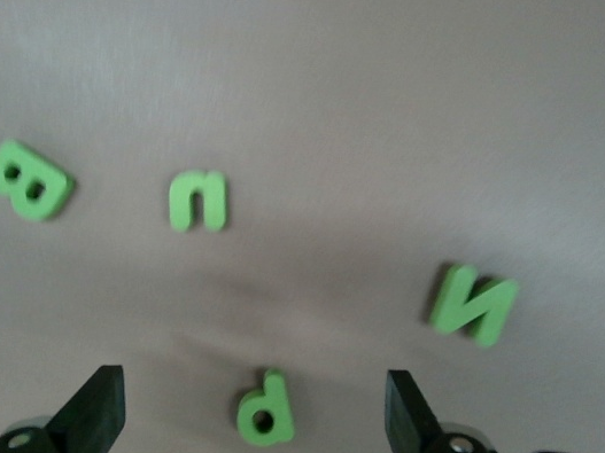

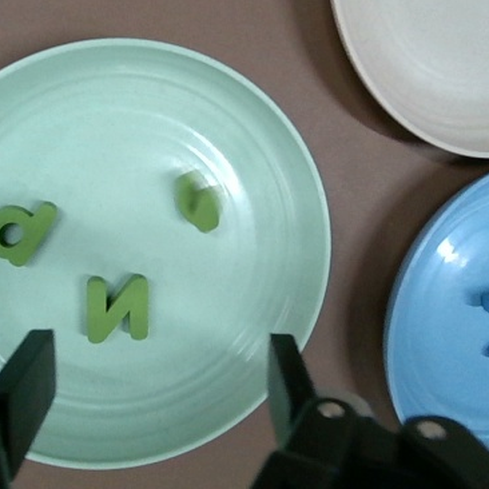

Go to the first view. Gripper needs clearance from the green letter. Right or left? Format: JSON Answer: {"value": "left"}
